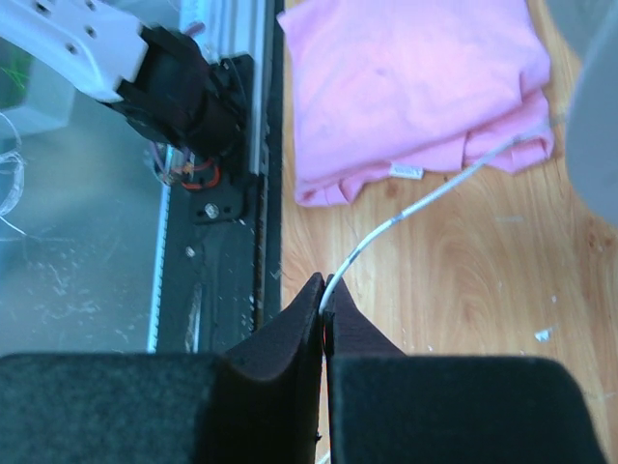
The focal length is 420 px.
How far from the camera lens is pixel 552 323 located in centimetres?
29.8

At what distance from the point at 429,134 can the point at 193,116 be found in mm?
213

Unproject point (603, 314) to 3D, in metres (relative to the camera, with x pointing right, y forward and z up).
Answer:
(0.215, 0.285, -0.061)

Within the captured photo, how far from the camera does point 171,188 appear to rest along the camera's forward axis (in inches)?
19.64

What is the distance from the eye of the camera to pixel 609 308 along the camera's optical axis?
28.4cm

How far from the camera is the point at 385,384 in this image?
0.104 ft

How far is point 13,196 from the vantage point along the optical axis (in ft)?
2.069

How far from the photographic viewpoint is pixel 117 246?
0.516m

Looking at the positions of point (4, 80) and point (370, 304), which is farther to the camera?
point (4, 80)

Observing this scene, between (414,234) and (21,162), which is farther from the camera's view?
(21,162)

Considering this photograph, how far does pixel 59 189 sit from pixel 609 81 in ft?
2.143

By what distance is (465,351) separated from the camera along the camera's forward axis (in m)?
0.322

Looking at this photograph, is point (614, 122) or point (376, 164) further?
point (376, 164)

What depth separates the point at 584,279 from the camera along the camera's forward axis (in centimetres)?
29.4

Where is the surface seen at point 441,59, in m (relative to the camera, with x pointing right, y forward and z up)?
(0.118, 0.357, 0.153)

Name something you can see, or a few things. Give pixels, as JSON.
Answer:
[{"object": "thin cable", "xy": [441, 191]}]

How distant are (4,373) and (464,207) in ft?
1.153

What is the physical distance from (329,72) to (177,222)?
23.5cm
